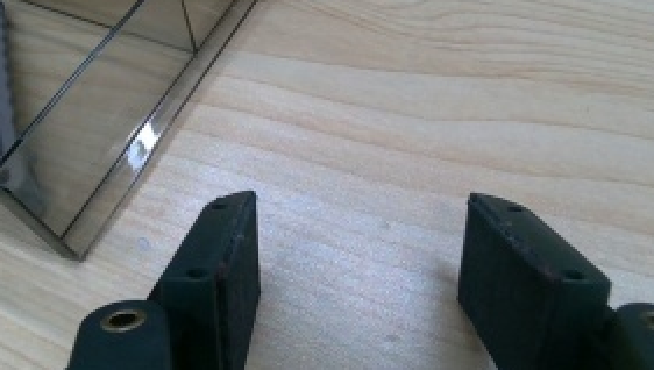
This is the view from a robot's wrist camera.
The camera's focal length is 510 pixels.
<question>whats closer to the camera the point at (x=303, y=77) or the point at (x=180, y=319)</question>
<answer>The point at (x=180, y=319).</answer>
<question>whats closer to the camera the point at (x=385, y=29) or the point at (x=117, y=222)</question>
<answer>The point at (x=117, y=222).</answer>
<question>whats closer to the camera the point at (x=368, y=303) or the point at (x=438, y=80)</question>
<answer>The point at (x=368, y=303).</answer>
